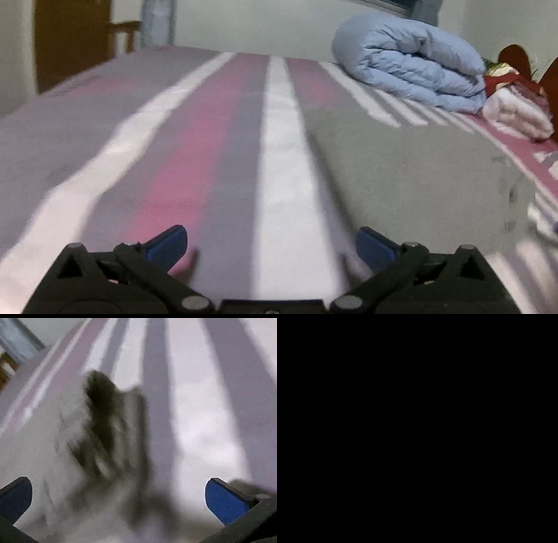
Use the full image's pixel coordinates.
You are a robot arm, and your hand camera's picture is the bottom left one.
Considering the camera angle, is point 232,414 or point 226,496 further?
point 232,414

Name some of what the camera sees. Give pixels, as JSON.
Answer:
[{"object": "pants", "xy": [105, 433]}]

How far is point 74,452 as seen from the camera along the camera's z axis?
21.7 centimetres

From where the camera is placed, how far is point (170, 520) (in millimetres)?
180

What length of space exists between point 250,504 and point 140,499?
127 mm

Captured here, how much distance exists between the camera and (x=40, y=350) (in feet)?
5.494

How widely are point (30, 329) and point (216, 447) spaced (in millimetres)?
1842

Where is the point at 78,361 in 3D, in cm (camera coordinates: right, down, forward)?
(-14.1, -16.4, 60.7)

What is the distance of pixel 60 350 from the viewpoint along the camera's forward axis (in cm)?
91.9

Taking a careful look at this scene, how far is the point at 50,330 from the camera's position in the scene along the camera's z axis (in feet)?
5.482

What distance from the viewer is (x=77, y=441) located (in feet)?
0.707

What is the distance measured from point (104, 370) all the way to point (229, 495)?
1.250 feet

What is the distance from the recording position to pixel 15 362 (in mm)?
1817

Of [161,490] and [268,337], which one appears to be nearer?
[161,490]

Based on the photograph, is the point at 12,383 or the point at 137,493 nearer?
the point at 137,493

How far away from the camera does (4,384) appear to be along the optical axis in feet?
6.430

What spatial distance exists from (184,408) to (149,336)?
220mm

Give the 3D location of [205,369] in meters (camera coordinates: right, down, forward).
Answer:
(0.070, -0.063, 0.264)
